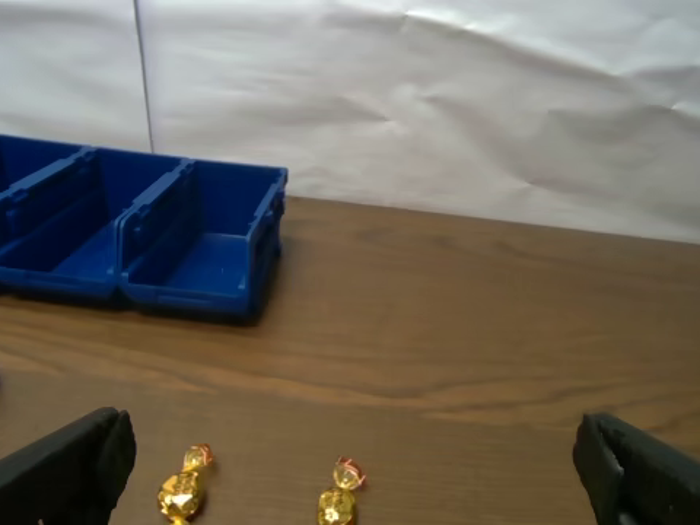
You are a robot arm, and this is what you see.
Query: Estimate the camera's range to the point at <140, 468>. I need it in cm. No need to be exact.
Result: 27
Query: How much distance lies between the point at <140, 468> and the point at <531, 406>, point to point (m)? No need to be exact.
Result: 0.26
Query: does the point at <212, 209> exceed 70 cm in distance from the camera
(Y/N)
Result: N.
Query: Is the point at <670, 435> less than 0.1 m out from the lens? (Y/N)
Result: N.
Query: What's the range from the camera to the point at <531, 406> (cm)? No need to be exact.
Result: 34
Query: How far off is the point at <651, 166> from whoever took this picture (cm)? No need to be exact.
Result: 57
